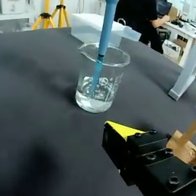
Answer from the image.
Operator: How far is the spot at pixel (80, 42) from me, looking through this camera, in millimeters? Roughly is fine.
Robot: 429 mm.
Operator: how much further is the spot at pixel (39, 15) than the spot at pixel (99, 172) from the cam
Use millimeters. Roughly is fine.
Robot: 1307 mm.
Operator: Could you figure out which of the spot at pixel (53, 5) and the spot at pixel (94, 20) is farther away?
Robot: The spot at pixel (53, 5).
